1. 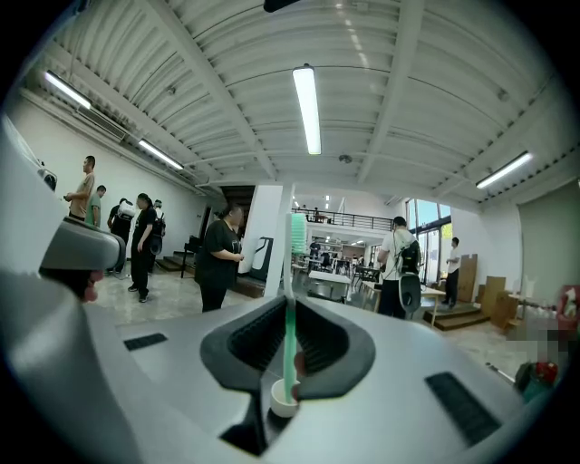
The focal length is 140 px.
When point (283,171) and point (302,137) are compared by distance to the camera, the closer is point (302,137).
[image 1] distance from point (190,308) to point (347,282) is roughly 7.8ft
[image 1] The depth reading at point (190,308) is 5.1ft.
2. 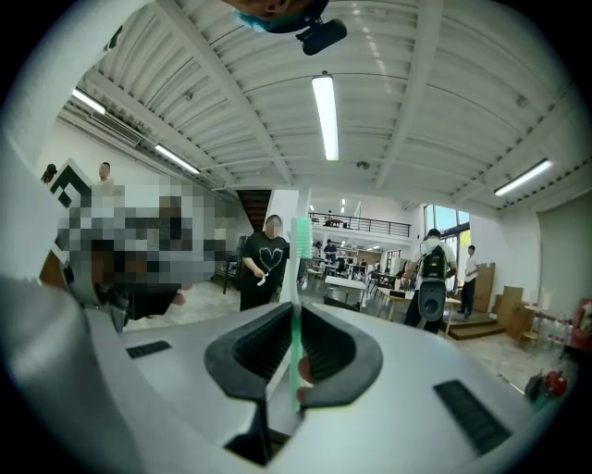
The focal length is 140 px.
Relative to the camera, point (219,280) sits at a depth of 7.4ft.
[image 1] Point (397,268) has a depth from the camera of 4.0ft.
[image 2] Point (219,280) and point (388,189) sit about 11.3ft from each other.
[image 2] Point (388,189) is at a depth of 7.2ft.
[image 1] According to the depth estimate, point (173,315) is 4.2ft from the camera.
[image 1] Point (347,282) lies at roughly 6.4ft from the camera.
